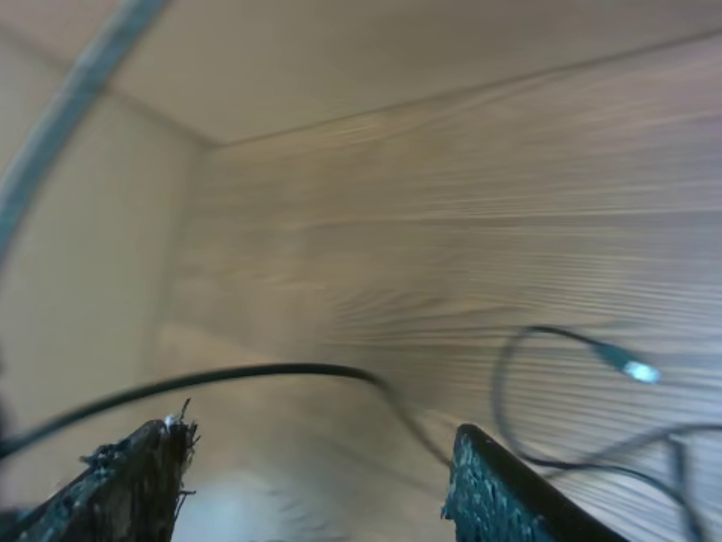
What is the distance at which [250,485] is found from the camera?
66.8 centimetres

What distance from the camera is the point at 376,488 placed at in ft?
1.758

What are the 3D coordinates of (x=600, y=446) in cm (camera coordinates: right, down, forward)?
(19.4, 14.3, 41.2)

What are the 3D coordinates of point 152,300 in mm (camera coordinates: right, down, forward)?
(-429, 61, 972)

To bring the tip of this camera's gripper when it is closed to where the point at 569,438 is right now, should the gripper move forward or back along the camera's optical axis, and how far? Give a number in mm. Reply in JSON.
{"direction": "forward", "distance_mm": 333}

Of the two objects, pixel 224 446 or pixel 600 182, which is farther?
pixel 224 446

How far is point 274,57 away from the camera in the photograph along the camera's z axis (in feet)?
2.069

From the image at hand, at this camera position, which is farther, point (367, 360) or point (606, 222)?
point (367, 360)

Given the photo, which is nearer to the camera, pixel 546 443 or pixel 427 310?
pixel 546 443

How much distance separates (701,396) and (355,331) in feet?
1.153

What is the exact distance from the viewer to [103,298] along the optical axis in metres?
0.894

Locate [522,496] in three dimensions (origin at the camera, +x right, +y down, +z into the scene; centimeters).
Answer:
(2.2, 3.0, 6.7)

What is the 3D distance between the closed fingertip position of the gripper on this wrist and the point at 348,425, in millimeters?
513

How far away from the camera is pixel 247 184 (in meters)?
0.883

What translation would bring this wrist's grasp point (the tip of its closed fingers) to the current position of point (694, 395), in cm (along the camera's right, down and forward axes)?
(25.5, 5.8, 28.7)

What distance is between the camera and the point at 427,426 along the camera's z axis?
20.34 inches

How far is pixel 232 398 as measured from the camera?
2.442 feet

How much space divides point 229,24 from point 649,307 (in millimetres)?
539

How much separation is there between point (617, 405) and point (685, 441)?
0.049 metres

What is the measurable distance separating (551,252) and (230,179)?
25.37 inches

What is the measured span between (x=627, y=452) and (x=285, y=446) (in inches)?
15.96

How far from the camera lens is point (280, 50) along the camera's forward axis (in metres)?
0.608

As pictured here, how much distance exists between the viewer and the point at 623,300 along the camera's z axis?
0.430 metres

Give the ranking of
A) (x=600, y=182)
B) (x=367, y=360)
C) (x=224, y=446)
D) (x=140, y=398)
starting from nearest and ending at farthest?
(x=600, y=182)
(x=367, y=360)
(x=224, y=446)
(x=140, y=398)

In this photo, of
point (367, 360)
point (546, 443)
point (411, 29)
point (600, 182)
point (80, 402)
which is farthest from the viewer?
point (80, 402)

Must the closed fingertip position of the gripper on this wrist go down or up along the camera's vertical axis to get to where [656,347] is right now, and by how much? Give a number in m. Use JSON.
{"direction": "down", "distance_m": 0.026}

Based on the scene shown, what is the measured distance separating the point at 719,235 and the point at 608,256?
7.8 cm
